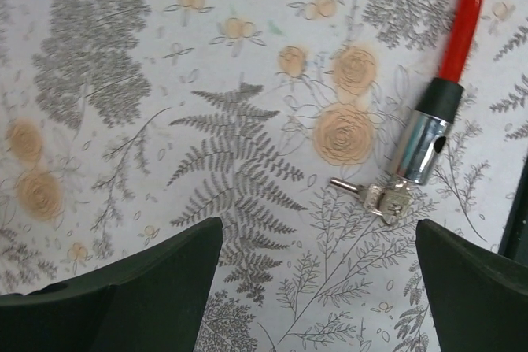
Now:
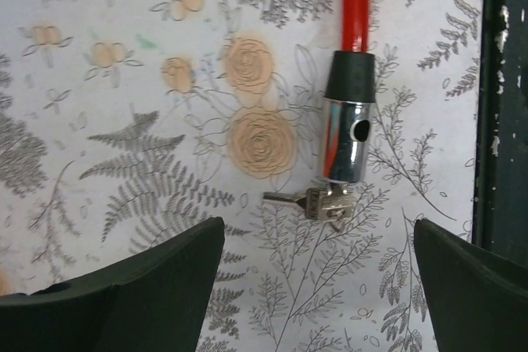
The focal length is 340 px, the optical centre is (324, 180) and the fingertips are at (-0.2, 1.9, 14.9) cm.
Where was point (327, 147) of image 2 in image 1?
[405, 150]
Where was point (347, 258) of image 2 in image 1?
[385, 253]
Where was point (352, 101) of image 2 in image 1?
[439, 118]
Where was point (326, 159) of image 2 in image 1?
[402, 160]
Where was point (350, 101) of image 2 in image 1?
[437, 118]
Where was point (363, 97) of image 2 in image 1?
[448, 118]
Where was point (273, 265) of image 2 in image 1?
[317, 244]
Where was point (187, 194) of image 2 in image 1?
[262, 162]
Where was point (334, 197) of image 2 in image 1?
[398, 193]
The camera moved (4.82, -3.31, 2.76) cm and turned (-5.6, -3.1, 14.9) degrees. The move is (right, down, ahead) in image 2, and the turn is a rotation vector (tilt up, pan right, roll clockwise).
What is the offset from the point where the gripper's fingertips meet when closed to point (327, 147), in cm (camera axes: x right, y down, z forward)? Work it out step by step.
Match in image 1: (405, 150)
Lens distortion: small
Without the rotation = (405, 150) rotated by (5.6, 3.1, -14.9) degrees = (411, 93)
Parallax in x = 411 - 327 = 84 px
Pixels from centre = 411 - 324 = 87 px
Depth = (focal length * move right - pixels from centre * move ahead) / parallax = (340 * 4.82 - 87 * 2.76) / 84 = (1638.8 - 240.12) / 84 = 1398.68 / 84 = 16.7 cm
Right of the camera = (x - centre x) * depth / focal length = (327 - 324) * 16.7 / 340 = 0.1 cm
Down from the camera = (y - centre y) * depth / focal length = (147 - 180) * 16.7 / 340 = -1.6 cm
Offset = (right, down, depth) - fingertips = (0.1, -1.6, 16.7) - (-0.2, 1.9, 14.9) = (0.3, -3.5, 1.8) cm
Between the fingers? no
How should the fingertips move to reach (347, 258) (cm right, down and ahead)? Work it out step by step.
Match in image 1: (385, 253)
Lens distortion: small
Without the rotation = (385, 253) rotated by (5.6, 3.1, -14.9) degrees = (416, 200)
Parallax in x = 416 - 347 = 69 px
Pixels from centre = 416 - 324 = 92 px
Depth = (focal length * move right - pixels from centre * move ahead) / parallax = (340 * 4.82 - 92 * 2.76) / 69 = (1638.8 - 253.92) / 69 = 1384.88 / 69 = 20.1 cm
Right of the camera = (x - centre x) * depth / focal length = (347 - 324) * 20.1 / 340 = 1.4 cm
Down from the camera = (y - centre y) * depth / focal length = (258 - 180) * 20.1 / 340 = 4.6 cm
Offset = (right, down, depth) - fingertips = (1.4, 4.6, 20.1) - (-0.2, 1.9, 14.9) = (1.6, 2.7, 5.2) cm
Between the fingers? no
